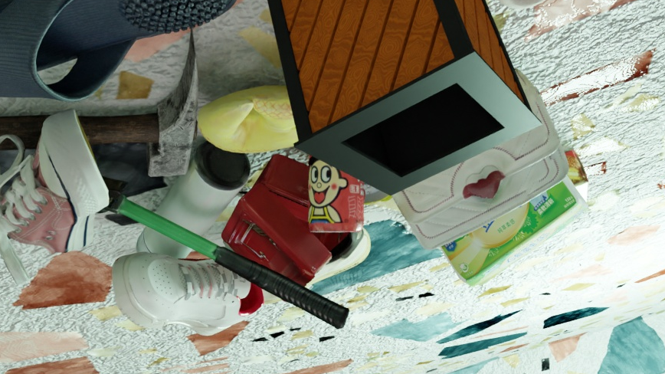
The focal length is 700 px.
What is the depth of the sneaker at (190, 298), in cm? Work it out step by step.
Edge pixels: (112, 275), (251, 292)
True span across the view ≈ 16.8 cm
Span in pixels = √((251 − 112)² + (292 − 275)²) = 140 px
Depth = focal length × true span / span in pixels = 700 × 16.8 / 140 = 84.0 cm
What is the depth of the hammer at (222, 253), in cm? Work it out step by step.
Edge pixels: (109, 193), (344, 324)
True span across the view ≈ 29.1 cm
Span in pixels = √((344 − 109)² + (324 − 193)²) = 269 px
Depth = focal length × true span / span in pixels = 700 × 29.1 / 269 = 75.7 cm
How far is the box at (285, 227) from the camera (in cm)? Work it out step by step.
Edge pixels: (255, 181), (361, 261)
True span across the view ≈ 16.1 cm
Span in pixels = √((361 − 255)² + (261 − 181)²) = 133 px
Depth = focal length × true span / span in pixels = 700 × 16.1 / 133 = 84.7 cm
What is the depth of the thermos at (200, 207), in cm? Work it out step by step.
Edge pixels: (230, 152), (158, 253)
True span across the view ≈ 14.8 cm
Span in pixels = √((230 − 158)² + (253 − 152)²) = 124 px
Depth = focal length × true span / span in pixels = 700 × 14.8 / 124 = 83.5 cm
